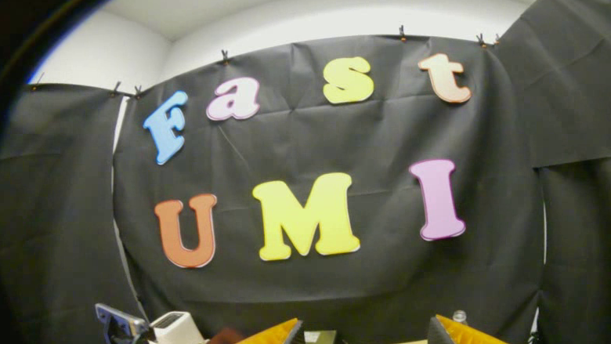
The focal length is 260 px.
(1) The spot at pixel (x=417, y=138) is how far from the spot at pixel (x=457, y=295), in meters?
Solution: 0.663
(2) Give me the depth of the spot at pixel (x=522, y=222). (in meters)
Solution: 0.643
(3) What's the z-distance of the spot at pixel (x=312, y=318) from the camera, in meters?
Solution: 0.726
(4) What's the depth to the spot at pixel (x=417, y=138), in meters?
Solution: 0.832
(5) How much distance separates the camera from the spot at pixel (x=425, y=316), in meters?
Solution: 0.653
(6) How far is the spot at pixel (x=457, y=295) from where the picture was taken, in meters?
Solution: 0.650
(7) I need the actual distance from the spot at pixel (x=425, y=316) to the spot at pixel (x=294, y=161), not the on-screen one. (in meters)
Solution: 0.783
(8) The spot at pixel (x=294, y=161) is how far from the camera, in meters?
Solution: 0.903
